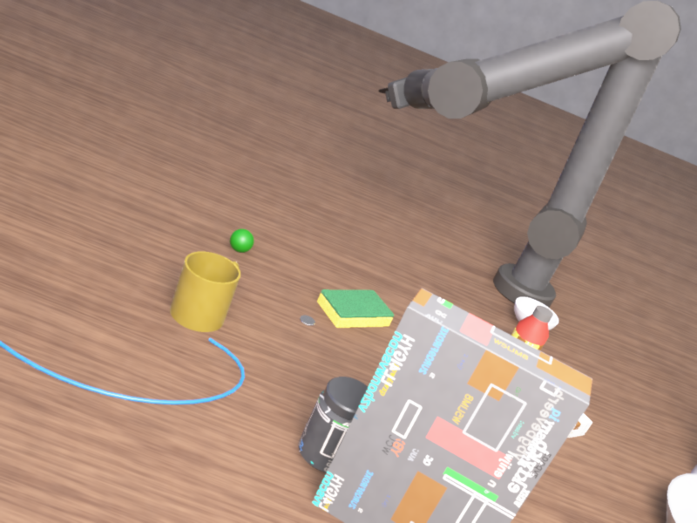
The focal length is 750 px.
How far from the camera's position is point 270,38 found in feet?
8.482

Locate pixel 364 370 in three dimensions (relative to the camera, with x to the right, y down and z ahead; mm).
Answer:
(23, 157, 1081)

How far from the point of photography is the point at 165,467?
791 millimetres

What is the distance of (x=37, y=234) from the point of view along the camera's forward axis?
106.9cm

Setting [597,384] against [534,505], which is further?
[597,384]

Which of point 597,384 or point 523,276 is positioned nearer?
point 597,384

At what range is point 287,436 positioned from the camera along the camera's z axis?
35.50 inches

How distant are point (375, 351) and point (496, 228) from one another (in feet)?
2.488

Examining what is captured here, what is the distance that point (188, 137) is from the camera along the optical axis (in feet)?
5.172

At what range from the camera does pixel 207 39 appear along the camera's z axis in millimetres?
2281

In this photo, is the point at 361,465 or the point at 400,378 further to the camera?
the point at 361,465

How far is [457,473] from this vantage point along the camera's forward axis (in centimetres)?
74.4

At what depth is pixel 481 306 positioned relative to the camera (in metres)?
1.399

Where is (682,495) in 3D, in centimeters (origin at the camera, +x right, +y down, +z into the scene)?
(47.8, 33.5, 106.6)

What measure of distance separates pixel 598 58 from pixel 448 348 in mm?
776

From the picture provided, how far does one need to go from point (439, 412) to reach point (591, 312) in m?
0.937

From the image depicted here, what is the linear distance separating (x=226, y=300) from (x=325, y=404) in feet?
0.787
